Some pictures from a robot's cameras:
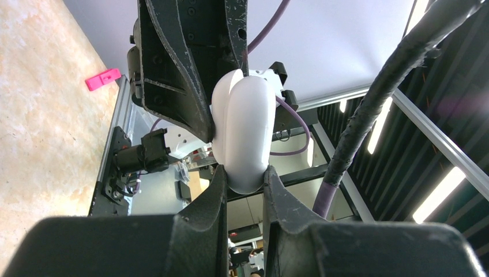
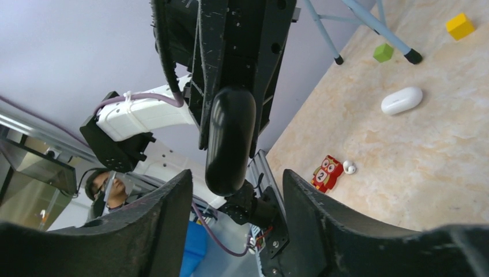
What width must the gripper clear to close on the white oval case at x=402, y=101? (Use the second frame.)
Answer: 1.4 in
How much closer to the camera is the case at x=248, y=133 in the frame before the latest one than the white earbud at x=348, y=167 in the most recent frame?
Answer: 13.7 in
